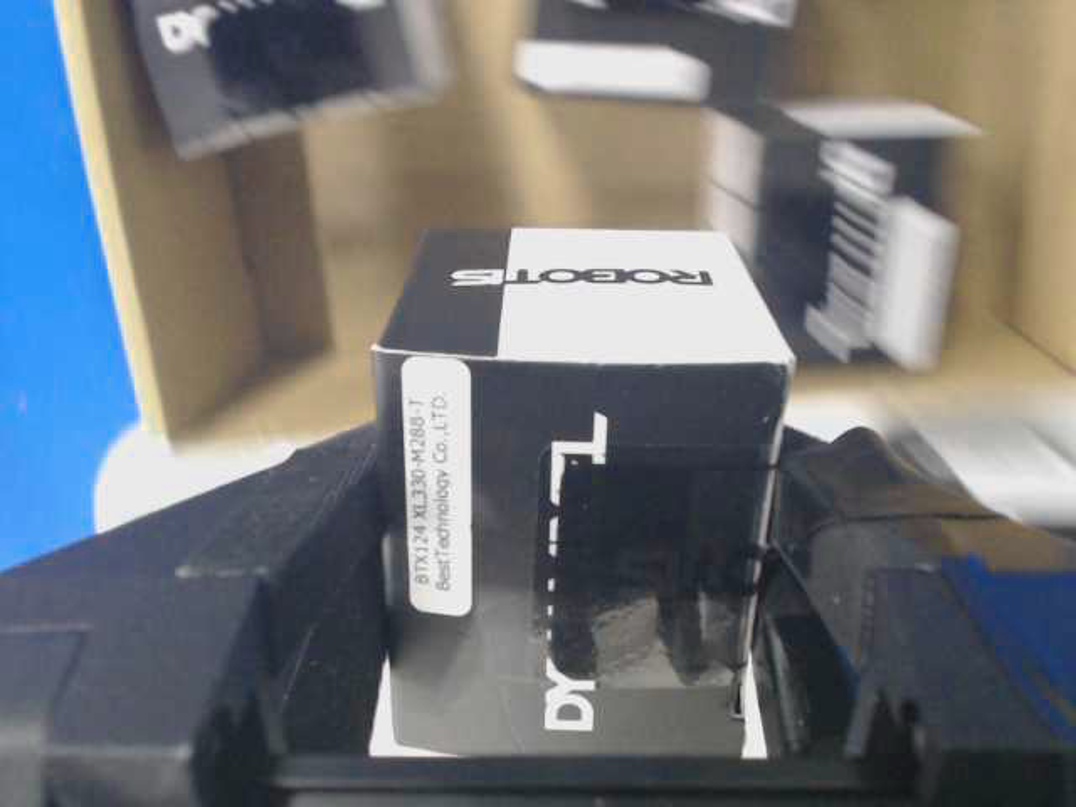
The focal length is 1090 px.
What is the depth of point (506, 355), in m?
0.12
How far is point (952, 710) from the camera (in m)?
0.08
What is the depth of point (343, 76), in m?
0.25
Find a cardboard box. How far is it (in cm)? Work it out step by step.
Position in the image: (584, 382)
Opposite edges: (384, 490), (771, 492)
Size in the image = √((771 - 384)² + (492 - 490)²) = 387 px
Actual size ≈ 4.3 cm
Distance = focal length × actual size / size in the image = 1090 × 4.3 / 387 = 12.1 cm
